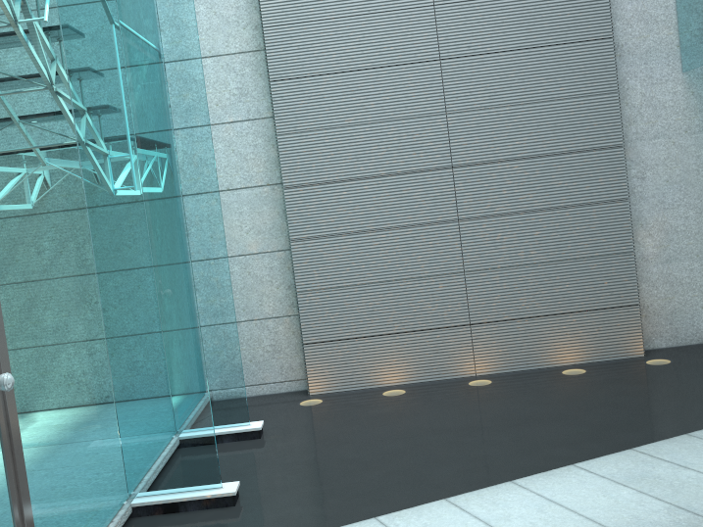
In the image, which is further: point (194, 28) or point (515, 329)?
point (515, 329)

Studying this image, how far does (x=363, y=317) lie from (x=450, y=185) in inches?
36.5

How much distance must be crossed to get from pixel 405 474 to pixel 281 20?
9.02ft

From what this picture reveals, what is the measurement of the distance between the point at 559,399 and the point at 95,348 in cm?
236

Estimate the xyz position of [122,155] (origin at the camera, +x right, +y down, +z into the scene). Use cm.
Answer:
(-89, -42, 335)

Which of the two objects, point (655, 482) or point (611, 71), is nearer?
point (655, 482)

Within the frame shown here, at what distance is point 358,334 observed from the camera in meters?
5.14

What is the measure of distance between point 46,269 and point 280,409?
2.28 meters

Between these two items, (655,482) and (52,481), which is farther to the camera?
(655,482)

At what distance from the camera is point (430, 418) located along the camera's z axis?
4348 millimetres

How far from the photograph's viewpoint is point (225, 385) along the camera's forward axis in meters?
4.38

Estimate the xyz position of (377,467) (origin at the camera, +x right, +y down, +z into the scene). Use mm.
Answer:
(111, 864, 3681)

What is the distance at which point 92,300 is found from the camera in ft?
10.9

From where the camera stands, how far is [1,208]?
8.39 ft

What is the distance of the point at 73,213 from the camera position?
3.20m

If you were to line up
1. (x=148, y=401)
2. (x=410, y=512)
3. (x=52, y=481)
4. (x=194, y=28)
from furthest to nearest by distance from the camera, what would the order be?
(x=194, y=28)
(x=148, y=401)
(x=410, y=512)
(x=52, y=481)

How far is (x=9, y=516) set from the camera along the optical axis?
2.37m

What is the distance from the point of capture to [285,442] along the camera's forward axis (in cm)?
424

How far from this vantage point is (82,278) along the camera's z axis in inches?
127

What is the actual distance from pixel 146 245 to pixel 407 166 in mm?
2074

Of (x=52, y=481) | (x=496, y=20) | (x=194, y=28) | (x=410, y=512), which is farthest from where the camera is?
(x=496, y=20)

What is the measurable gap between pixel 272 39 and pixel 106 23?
1799 millimetres

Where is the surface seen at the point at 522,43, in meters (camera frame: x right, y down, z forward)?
(0.98, -1.26, 5.00)
